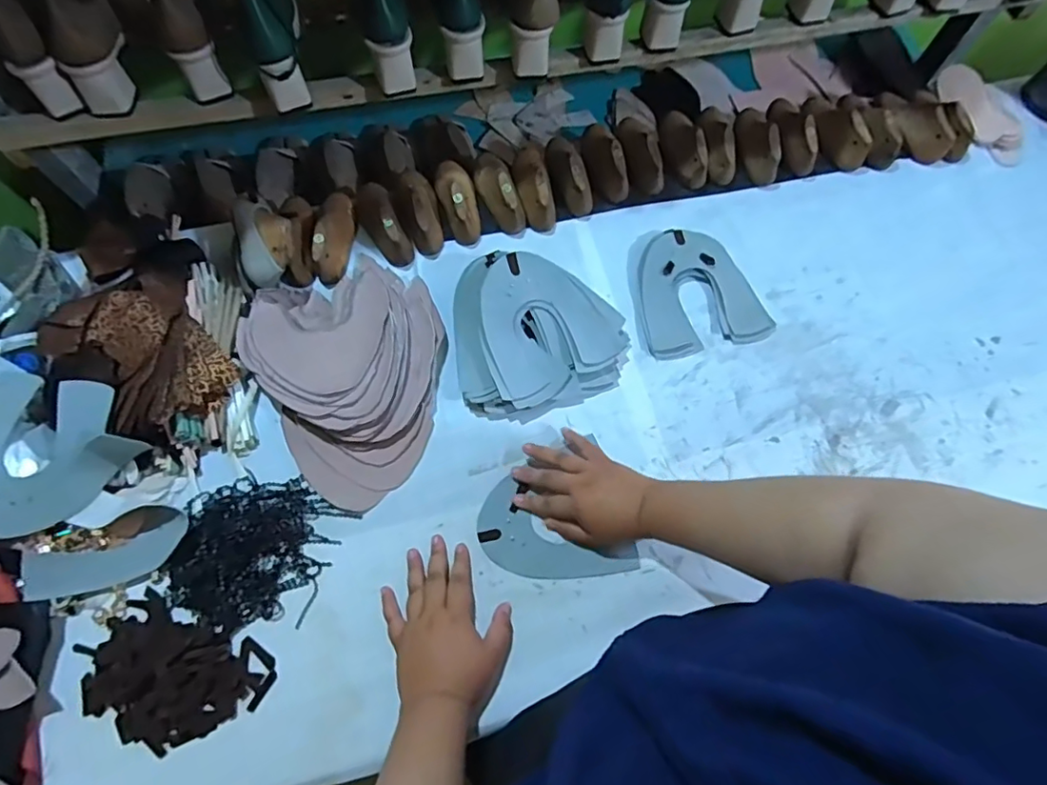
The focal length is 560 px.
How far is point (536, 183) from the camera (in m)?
0.753
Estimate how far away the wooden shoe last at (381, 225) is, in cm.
75.2
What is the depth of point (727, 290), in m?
0.718
